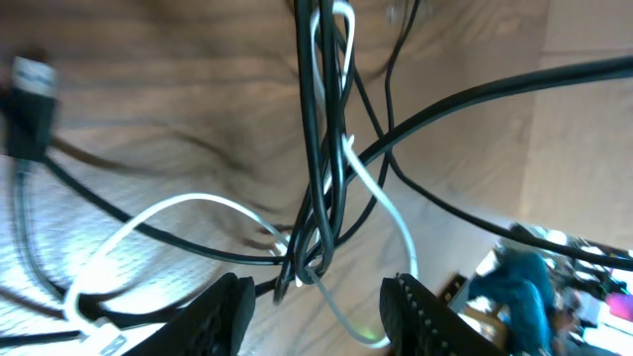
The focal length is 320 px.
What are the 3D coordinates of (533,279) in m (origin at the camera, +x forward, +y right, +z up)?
(1.676, 1.131, -0.531)

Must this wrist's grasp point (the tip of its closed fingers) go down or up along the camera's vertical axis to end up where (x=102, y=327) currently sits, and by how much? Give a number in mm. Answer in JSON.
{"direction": "down", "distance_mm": 47}

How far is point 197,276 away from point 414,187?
0.270 meters

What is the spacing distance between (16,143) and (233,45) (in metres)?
0.115

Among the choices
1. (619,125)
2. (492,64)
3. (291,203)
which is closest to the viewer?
(291,203)

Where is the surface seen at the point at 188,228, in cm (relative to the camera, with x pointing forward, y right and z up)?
(19.5, -7.9, -3.1)

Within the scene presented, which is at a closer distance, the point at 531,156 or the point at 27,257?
the point at 27,257

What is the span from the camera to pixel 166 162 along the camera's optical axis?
0.178 meters

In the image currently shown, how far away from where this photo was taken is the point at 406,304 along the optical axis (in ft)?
0.257

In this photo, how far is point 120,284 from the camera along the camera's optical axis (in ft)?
0.573

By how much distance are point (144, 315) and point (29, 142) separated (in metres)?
0.112

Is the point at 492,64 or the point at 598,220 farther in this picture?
the point at 598,220

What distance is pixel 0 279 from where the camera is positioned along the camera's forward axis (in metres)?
0.139

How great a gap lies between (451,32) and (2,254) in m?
0.423

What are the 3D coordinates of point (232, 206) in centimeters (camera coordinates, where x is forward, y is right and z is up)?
(21.4, -5.7, -1.8)

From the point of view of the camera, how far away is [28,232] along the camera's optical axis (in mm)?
142

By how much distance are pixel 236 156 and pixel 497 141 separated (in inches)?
20.79

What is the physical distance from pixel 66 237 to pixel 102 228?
15 millimetres

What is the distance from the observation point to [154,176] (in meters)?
0.175

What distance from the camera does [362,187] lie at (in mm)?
313

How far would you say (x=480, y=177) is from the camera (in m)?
0.551

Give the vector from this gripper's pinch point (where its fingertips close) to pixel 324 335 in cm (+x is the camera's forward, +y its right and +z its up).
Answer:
(22.9, 0.7, -12.5)

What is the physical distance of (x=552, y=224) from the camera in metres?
0.753

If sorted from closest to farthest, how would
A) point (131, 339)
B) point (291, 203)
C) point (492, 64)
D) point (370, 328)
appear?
point (131, 339)
point (291, 203)
point (370, 328)
point (492, 64)

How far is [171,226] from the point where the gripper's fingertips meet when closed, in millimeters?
126

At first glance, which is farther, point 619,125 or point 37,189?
point 619,125

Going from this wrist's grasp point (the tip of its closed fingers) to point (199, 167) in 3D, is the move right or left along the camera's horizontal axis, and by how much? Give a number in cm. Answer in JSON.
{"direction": "left", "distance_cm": 7.0}
